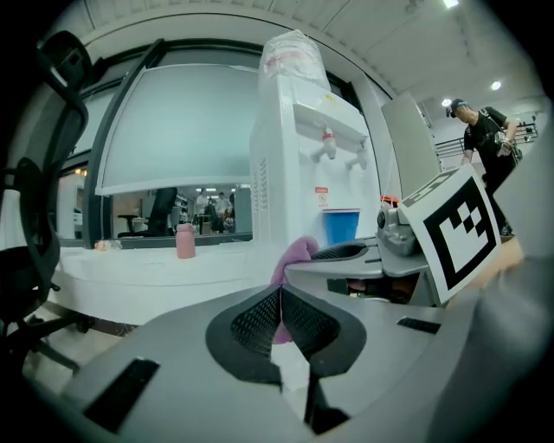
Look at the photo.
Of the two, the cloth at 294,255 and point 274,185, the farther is point 274,185.
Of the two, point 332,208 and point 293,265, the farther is point 332,208.
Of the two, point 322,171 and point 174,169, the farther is point 174,169.
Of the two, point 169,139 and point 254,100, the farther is point 254,100.
